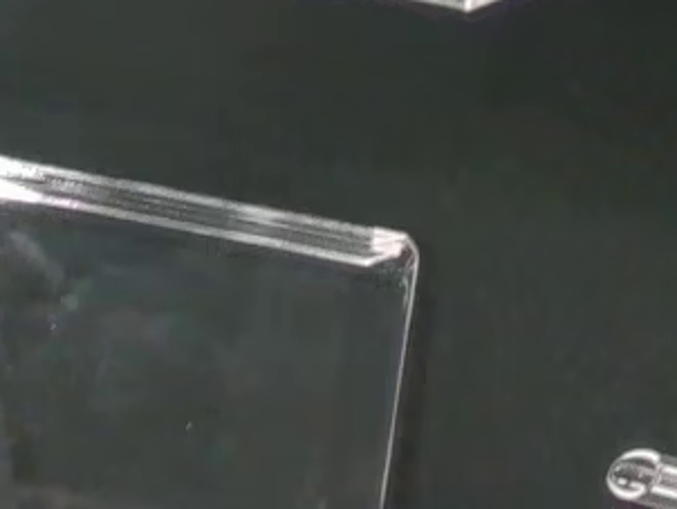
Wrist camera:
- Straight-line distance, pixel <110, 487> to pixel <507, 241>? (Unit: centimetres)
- ~11.4 centimetres
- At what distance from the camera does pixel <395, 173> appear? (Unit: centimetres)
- ~35.1 centimetres
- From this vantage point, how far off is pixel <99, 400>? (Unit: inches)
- ~12.1 inches
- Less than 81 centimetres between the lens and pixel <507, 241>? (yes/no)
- Yes
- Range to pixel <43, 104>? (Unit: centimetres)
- ~34.9 centimetres
